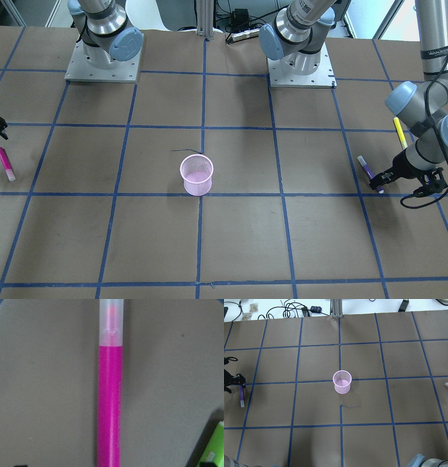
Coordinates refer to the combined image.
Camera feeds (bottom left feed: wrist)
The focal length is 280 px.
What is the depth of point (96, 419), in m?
0.199
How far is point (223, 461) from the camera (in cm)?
18.5
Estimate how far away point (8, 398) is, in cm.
19.9
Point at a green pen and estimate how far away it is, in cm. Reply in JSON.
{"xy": [221, 445], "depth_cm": 18.5}
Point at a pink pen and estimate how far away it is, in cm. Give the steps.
Pixel: (108, 412)
Edge pixels: (97, 387), (121, 388)
Size in the image = sqrt((121 - 97)^2 + (388 - 387)^2) = 24 px
Real size ≈ 1.6 cm
Distance = focal length * real size / size in the image = 280 * 1.6 / 24 = 18.7 cm
